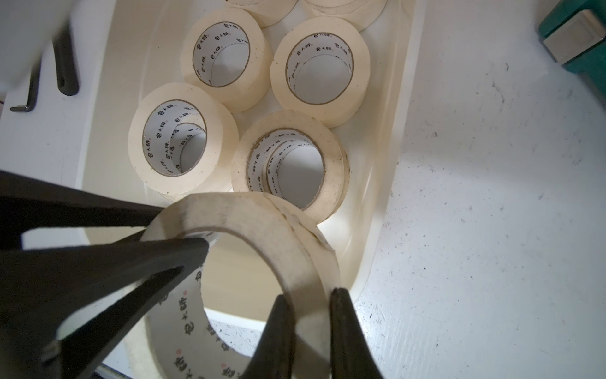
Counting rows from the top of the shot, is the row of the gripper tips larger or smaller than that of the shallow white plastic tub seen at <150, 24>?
The row number is larger for the gripper tips.
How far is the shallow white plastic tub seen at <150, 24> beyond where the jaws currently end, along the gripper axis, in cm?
The along-axis distance from the fingertips to the shallow white plastic tub works out to 27.4 cm.
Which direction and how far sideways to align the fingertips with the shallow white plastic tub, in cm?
Centering the tool tip on the shallow white plastic tub calls for a sideways translation of 21.1 cm left.
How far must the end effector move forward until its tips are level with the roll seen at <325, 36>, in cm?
Measured along the approach axis, the fingertips are short of the roll seen at <325, 36> by 23.5 cm.
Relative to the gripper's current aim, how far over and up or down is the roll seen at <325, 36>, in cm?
For the TCP to aim directly at the roll seen at <325, 36>, the required in-plane correction is 1.7 cm right and 12.4 cm up.
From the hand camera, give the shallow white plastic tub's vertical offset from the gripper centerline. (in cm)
In the gripper's frame, the shallow white plastic tub's up/down displacement from the approach line is 14.1 cm up.
